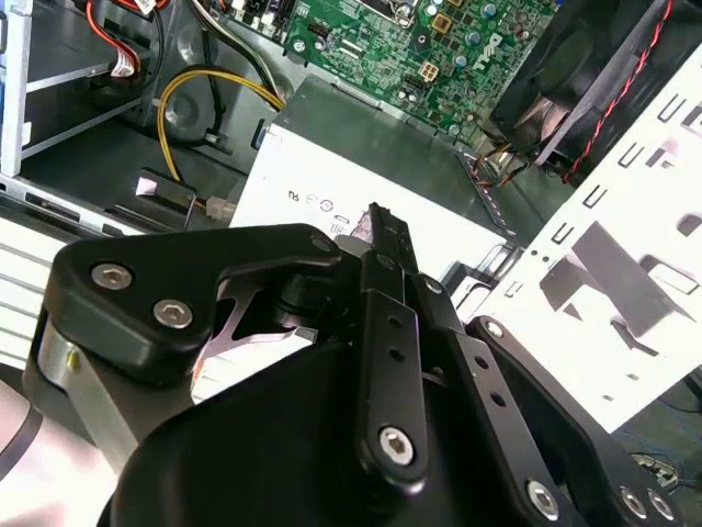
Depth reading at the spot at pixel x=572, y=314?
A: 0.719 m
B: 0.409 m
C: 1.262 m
B
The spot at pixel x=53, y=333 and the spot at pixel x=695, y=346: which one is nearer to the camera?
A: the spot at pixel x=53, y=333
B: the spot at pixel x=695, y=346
A
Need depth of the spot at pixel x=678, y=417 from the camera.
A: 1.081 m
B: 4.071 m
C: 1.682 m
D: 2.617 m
C
